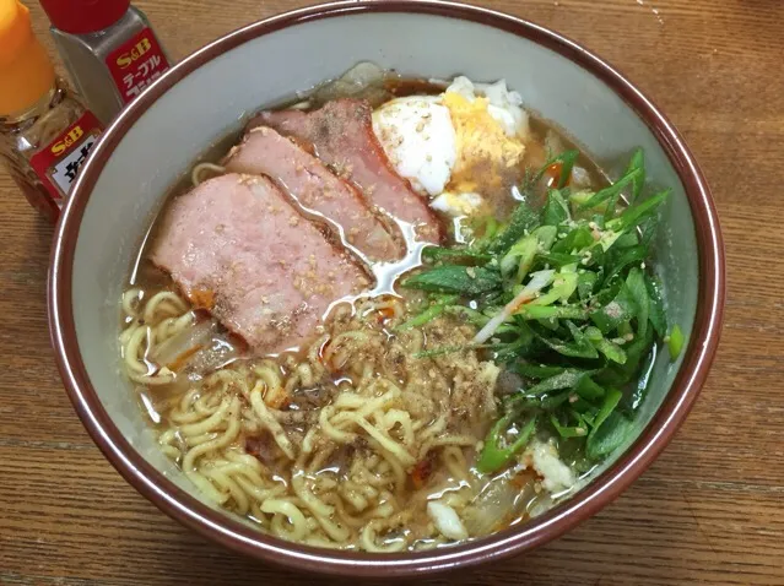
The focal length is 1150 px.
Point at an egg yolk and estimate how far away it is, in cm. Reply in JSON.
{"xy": [480, 145], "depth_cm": 38.9}
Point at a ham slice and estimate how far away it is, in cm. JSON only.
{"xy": [254, 261], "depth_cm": 37.2}
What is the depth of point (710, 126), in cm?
41.5
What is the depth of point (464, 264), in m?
0.375
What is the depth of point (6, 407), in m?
0.368
